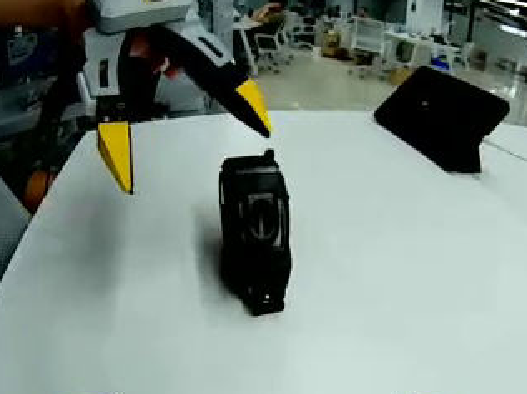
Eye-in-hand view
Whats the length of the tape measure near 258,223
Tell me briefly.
Probably 112 mm.
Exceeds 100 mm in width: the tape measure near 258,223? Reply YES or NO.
NO
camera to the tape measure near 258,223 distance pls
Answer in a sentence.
That's 233 mm.
